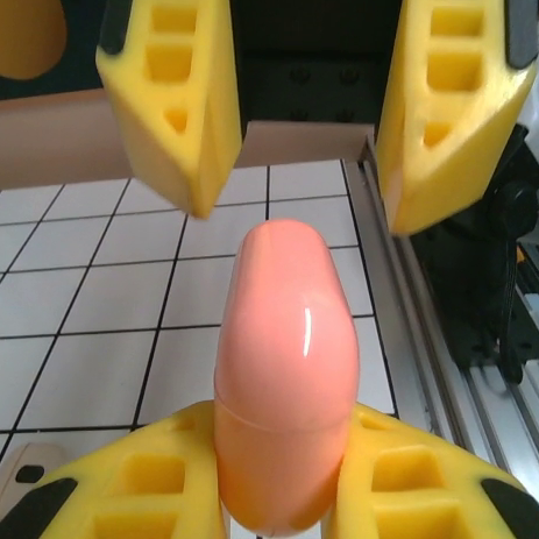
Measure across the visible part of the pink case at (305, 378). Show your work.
Physical span: about 2.1 cm
Opposite edges: (214, 378), (357, 378)
Span in the image = 357 - 214 = 143 px
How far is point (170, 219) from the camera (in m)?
0.569
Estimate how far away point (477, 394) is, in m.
0.342
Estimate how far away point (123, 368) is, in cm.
40.0
